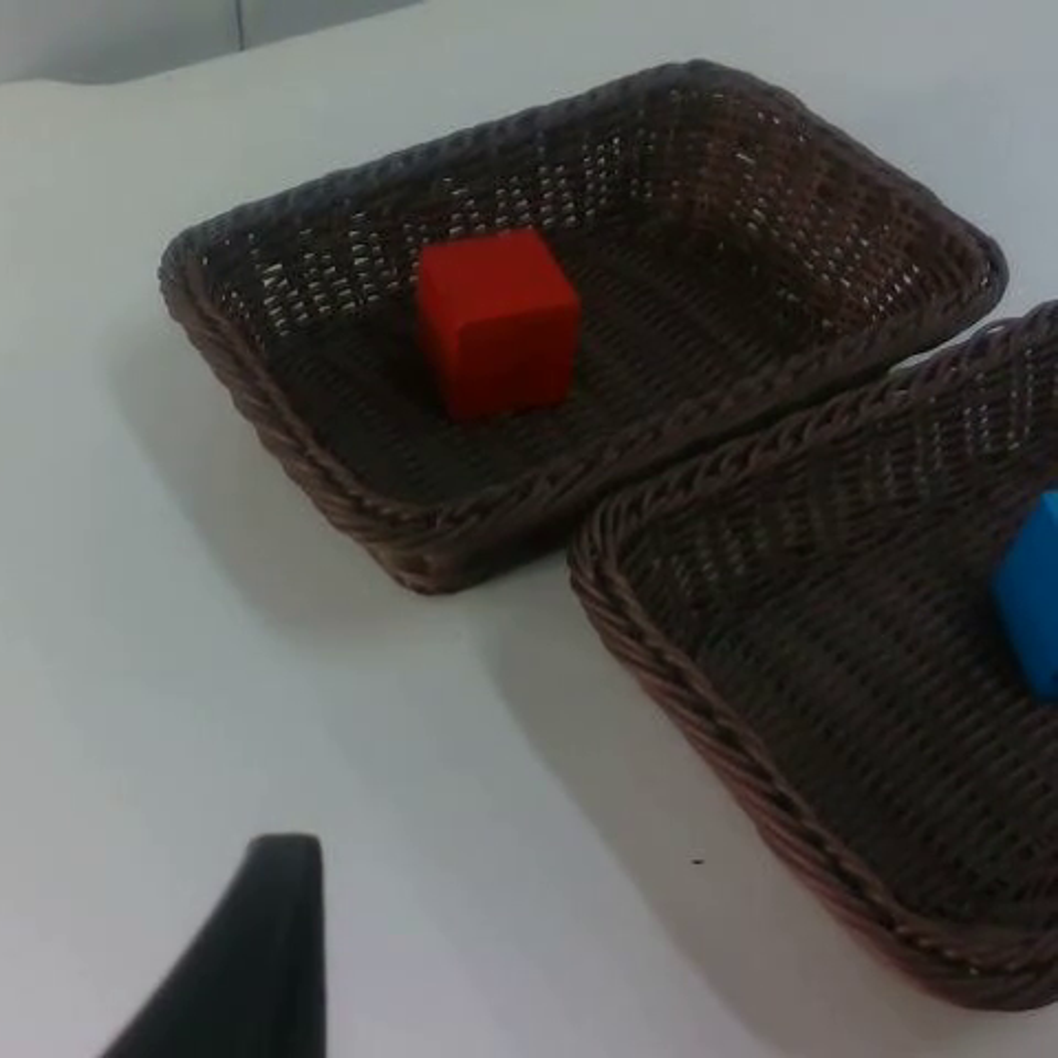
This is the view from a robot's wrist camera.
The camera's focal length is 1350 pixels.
Question: Jaw opening for the red cube? Reply in plain English.
Answer: To fit around the red cube, the fingers should spread 63 mm.

